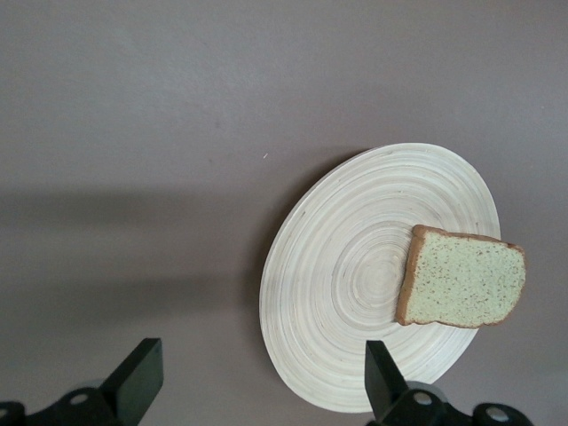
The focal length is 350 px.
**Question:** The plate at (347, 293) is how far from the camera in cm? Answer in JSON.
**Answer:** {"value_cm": 37.5}

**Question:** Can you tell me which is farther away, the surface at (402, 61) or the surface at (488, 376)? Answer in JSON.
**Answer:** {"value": "surface at (488, 376)"}

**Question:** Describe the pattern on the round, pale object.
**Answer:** It has concentric rings or swirls running around its center.

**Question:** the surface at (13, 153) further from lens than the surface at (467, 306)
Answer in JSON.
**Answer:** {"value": false}

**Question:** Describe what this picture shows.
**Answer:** A slice of bread rests at the right edge of a round whitish plate on a plain gray surface, with two black gripper fingers at the bottom of the view.

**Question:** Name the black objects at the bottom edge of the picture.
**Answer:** Gripper fingers

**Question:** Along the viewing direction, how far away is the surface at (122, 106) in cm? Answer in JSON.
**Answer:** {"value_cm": 27.1}

